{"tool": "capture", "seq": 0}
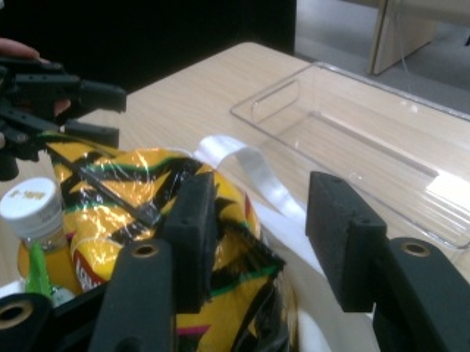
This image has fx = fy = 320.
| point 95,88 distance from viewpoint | 283 millimetres |
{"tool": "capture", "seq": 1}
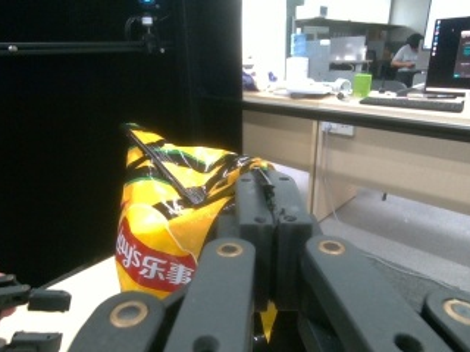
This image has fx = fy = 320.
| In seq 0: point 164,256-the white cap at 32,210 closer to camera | Point 164,256 |
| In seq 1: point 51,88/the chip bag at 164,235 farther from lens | Point 51,88 |
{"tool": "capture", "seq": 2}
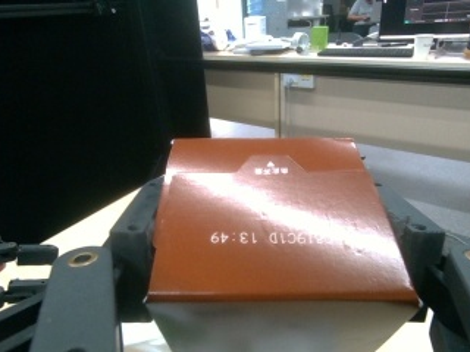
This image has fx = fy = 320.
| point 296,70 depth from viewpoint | 1120 millimetres |
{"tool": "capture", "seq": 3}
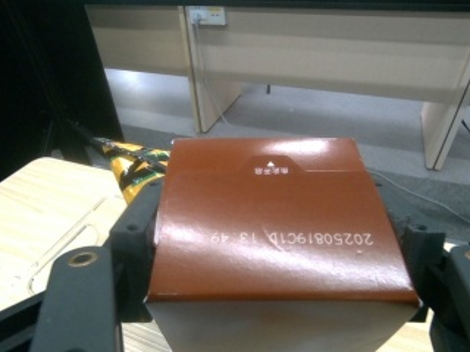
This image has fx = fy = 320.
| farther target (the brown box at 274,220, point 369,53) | Point 369,53 |
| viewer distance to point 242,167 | 89 millimetres |
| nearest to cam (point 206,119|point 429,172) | Point 429,172 |
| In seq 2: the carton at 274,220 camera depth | 75 millimetres |
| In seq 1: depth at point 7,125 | 1070 millimetres |
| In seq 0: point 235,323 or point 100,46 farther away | Point 100,46 |
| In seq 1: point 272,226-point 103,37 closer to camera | Point 272,226 |
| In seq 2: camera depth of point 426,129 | 1464 millimetres |
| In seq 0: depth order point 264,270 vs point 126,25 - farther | Point 126,25 |
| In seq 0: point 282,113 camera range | 478 millimetres |
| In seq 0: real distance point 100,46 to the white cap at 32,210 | 1188 millimetres |
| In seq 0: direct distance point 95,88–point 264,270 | 240 millimetres |
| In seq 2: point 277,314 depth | 66 millimetres |
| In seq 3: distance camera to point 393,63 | 1303 millimetres |
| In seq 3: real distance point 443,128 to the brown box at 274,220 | 1595 millimetres |
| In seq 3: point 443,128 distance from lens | 1381 millimetres |
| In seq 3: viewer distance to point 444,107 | 1402 millimetres |
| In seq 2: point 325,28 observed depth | 1695 millimetres |
